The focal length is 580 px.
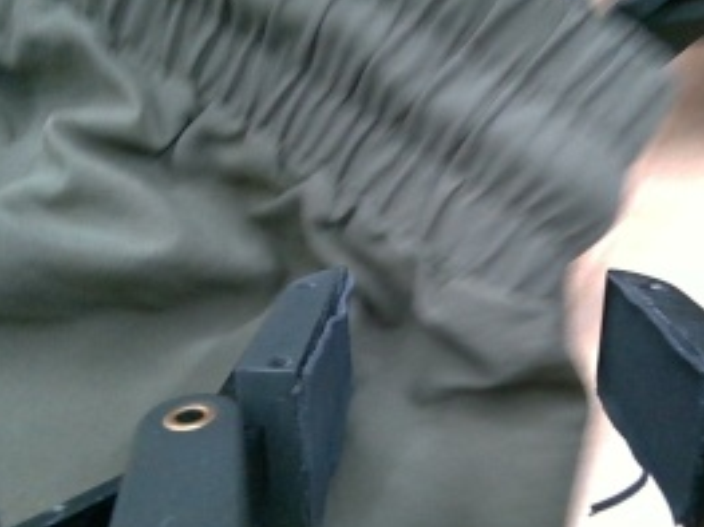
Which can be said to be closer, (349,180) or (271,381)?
(271,381)

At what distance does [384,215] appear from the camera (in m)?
0.151

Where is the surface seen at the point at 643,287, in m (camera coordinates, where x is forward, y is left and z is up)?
(0.084, -0.045, -0.004)

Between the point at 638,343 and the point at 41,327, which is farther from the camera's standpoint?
the point at 41,327

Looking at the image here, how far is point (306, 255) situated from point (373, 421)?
0.168 ft

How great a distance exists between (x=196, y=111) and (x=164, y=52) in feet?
0.065

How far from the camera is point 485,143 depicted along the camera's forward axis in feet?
0.458

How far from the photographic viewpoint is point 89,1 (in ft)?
0.602

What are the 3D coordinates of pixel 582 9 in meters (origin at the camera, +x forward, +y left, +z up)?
(0.119, -0.049, 0.054)

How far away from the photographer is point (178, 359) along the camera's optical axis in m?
0.140

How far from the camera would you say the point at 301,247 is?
160 millimetres

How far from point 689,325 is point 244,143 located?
0.130m

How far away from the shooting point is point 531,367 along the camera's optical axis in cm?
12.2

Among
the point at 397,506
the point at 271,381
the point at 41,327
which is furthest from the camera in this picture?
the point at 41,327

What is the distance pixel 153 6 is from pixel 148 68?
17mm

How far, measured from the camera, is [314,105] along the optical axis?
6.38 inches

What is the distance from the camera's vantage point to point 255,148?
0.168 metres
